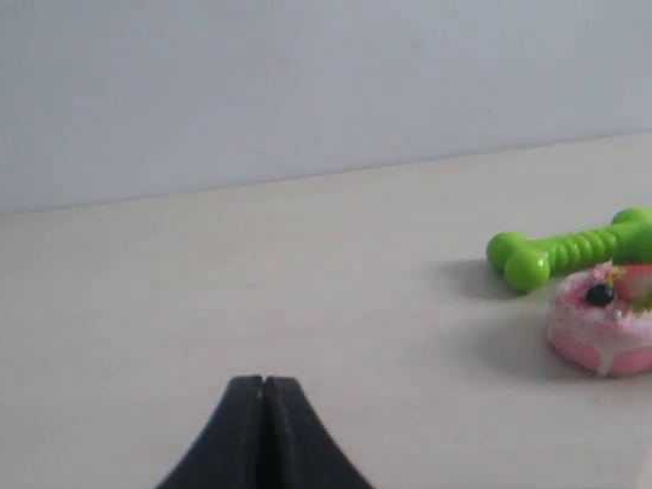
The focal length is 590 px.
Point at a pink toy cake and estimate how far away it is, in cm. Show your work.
Position in the image: (599, 316)
Edges: (599, 265), (599, 374)
Size in pixels = 374 - 265 = 109 px
True size ≈ 6.8 cm
Depth = focal length * true size / size in pixels = 590 * 6.8 / 109 = 36.8 cm
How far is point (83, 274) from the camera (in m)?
0.56
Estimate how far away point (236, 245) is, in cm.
57.0
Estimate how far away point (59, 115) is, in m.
0.65
